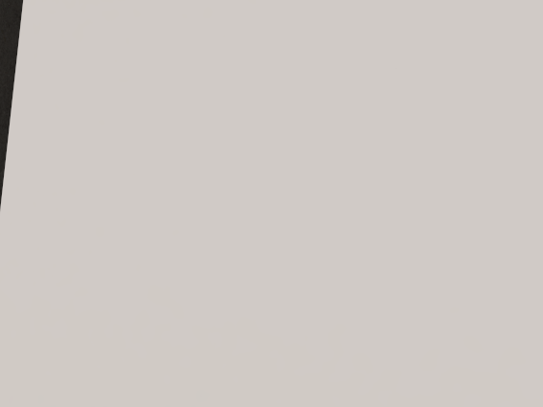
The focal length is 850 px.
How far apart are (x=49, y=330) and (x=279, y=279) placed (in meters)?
0.50

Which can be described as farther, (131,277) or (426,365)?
(131,277)

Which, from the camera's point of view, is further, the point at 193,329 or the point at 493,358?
the point at 193,329

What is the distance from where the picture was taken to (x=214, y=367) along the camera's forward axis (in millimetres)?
1615

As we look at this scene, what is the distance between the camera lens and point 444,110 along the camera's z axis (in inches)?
59.8

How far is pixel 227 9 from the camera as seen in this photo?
1646 mm

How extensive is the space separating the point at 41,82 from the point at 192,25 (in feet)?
1.15

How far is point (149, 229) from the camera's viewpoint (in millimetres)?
1669

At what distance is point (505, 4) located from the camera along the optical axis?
1.50 meters

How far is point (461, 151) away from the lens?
1.51 meters

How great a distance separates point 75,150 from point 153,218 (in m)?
0.23

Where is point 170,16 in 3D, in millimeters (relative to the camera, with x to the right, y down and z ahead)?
(-200, -371, 1680)

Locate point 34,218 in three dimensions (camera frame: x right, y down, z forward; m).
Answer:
(-0.49, 0.03, 1.74)

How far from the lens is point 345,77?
1.57 metres

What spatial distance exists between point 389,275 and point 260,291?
0.80ft

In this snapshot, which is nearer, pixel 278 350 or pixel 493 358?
pixel 493 358

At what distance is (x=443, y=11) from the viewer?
5.01ft

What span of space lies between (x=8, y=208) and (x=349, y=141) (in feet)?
2.41

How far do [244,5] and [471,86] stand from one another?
18.1 inches

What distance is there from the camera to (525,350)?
146cm

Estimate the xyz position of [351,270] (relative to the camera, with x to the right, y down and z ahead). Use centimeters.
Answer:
(15, 12, 155)
